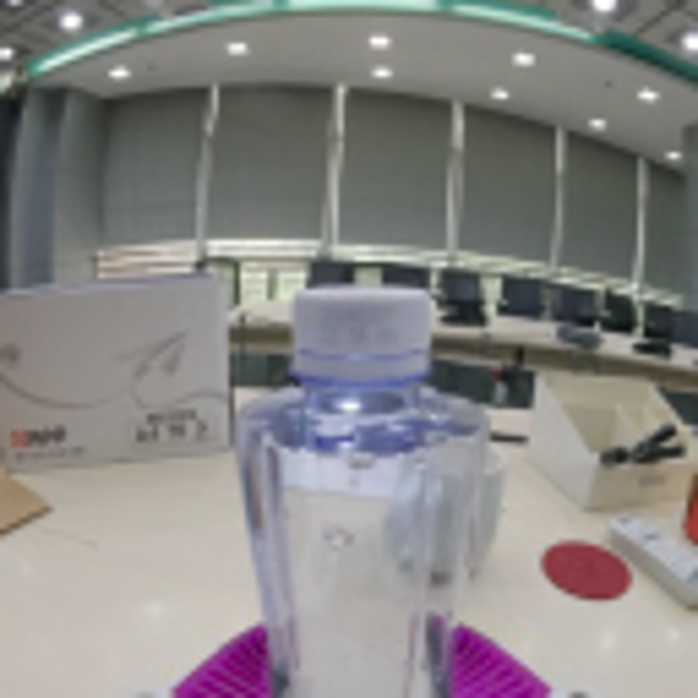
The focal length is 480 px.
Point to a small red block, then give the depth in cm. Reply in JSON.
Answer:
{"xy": [586, 564], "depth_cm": 36.7}

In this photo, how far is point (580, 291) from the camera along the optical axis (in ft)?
16.75

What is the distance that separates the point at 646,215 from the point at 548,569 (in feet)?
21.98

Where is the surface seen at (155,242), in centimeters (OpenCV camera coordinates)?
(-214.9, -126.8, 496.8)

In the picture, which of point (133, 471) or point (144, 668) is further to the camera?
point (133, 471)

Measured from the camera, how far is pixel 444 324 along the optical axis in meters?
2.02

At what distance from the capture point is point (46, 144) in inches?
146.37

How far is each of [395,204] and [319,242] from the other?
0.95 metres

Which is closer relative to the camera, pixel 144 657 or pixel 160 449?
pixel 144 657

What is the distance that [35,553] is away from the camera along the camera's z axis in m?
0.33

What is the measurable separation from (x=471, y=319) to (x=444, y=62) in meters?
3.17

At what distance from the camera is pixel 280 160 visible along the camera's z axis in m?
4.95

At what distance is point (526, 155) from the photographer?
519.9cm

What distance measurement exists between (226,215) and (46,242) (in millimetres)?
1974

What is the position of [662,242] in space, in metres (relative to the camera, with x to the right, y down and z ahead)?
(4.306, -1.716, 5.500)

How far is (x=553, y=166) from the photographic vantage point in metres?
5.25

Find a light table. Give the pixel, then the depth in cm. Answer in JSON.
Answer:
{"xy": [133, 569], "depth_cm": 33.5}

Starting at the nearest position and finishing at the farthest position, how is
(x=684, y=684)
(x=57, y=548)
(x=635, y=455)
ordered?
(x=684, y=684) < (x=57, y=548) < (x=635, y=455)

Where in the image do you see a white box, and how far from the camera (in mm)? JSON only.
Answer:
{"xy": [111, 368], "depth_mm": 511}

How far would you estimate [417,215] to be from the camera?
17.230 ft
